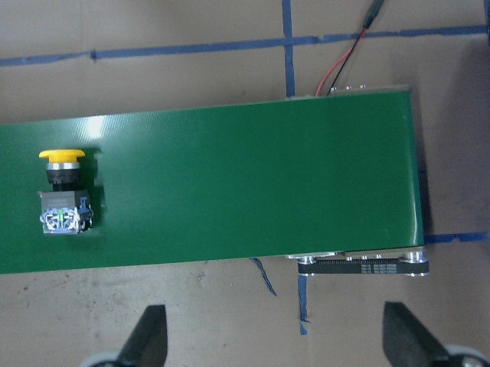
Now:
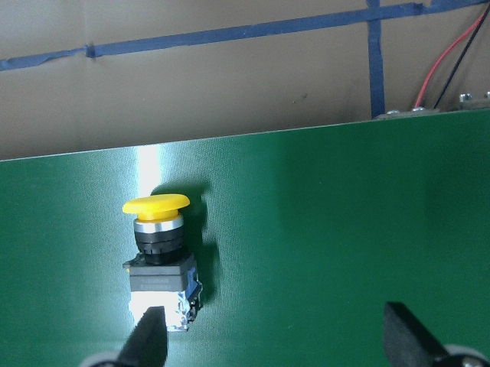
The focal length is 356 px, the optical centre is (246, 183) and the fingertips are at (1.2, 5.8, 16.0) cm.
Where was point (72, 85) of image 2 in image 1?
[77, 77]
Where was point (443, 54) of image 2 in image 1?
[331, 69]
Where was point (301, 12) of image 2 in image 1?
[242, 37]
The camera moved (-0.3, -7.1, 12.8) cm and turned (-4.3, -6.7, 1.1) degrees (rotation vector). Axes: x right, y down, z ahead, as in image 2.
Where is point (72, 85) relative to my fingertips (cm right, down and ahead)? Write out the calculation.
In image 1: (77, 77)
Lens distortion: small
Corrected for the turn = (77, 77) rotated by (4.3, 6.7, -1.1) degrees = (120, 56)
Shift in x = 120 - 72 = 48 px
Pixels from centre = 120 - 246 = -126 px
Depth = (focal length * move right - pixels from centre * move ahead) / shift = (356 * (-0.3) - (-126) * 12.8) / 48 = (-106.8 - (-1612.8)) / 48 = 1506 / 48 = 31.4 cm
Right of the camera = (x - centre x) * depth / focal length = (72 - 246) * 31.4 / 356 = -15.3 cm
Down from the camera = (y - centre y) * depth / focal length = (85 - 183) * 31.4 / 356 = -8.6 cm
From the fingertips = (right, down, depth) - fingertips = (-15.3, -8.6, 31.4) - (1.2, 5.8, 16.0) = (-16.5, -14.4, 15.4) cm
Between the fingers? no
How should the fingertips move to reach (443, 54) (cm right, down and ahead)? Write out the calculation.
In image 1: (331, 69)
Lens distortion: small
Corrected for the turn = (331, 69) rotated by (4.3, 6.7, -1.1) degrees = (377, 32)
Shift in x = 377 - 443 = -66 px
Pixels from centre = 377 - 246 = 131 px
Depth = (focal length * move right - pixels from centre * move ahead) / shift = (356 * (-0.3) - 131 * 12.8) / (-66) = (-106.8 - 1676.8) / (-66) = -1783.6 / (-66) = 27.0 cm
Right of the camera = (x - centre x) * depth / focal length = (443 - 246) * 27.0 / 356 = 14.9 cm
Down from the camera = (y - centre y) * depth / focal length = (54 - 183) * 27.0 / 356 = -9.8 cm
From the fingertips = (right, down, depth) - fingertips = (14.9, -9.8, 27.0) - (1.2, 5.8, 16.0) = (13.7, -15.6, 11.0) cm
Between the fingers? no
